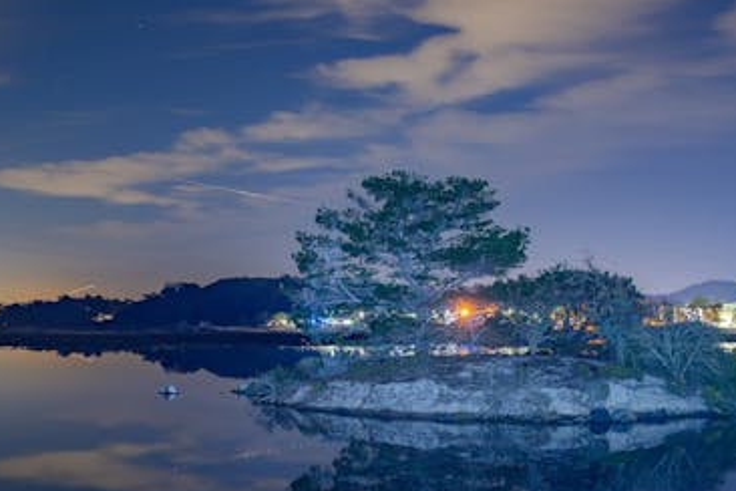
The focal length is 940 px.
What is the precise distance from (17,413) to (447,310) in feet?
83.5

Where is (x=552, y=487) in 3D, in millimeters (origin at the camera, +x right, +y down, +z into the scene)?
(5399, 7130, 27268)

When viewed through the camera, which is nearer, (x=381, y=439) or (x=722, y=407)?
(x=381, y=439)

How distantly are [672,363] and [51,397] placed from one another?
36353mm

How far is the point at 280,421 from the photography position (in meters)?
44.7

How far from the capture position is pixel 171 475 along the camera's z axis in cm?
2985

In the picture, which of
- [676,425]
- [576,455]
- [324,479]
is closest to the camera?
[324,479]

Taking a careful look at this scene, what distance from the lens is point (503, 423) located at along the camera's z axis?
4383 centimetres

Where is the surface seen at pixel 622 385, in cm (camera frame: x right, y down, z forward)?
(1325, 733, 4846)

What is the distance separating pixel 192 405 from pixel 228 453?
58.9ft

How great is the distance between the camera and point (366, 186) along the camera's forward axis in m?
54.5

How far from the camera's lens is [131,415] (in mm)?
46813

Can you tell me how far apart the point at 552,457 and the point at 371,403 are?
17.6 meters

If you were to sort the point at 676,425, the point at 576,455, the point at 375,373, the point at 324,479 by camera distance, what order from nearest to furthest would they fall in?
the point at 324,479 < the point at 576,455 < the point at 676,425 < the point at 375,373

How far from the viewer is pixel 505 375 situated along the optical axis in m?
49.3

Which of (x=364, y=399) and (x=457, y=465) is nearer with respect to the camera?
(x=457, y=465)

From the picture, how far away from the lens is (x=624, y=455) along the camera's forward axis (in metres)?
33.9

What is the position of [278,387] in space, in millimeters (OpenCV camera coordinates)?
(-5304, 8495, 55619)

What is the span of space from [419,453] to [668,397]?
19.7 meters

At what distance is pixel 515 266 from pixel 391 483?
1124 inches

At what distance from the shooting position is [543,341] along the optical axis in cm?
7081

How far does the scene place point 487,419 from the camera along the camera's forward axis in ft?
147

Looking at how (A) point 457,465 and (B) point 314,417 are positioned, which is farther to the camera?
(B) point 314,417
